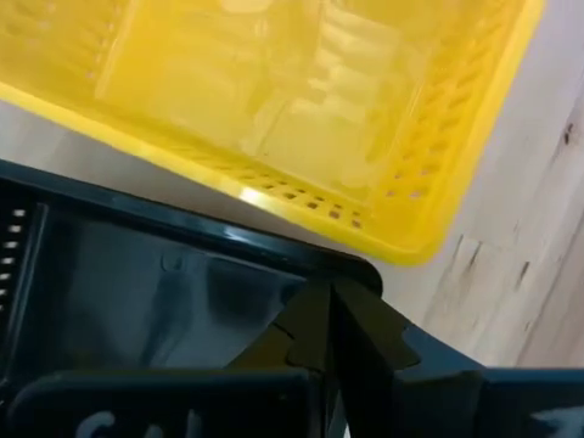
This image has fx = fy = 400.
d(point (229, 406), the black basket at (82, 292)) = 19.4 cm
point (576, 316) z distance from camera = 20.4 cm
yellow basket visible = Y
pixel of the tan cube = not visible
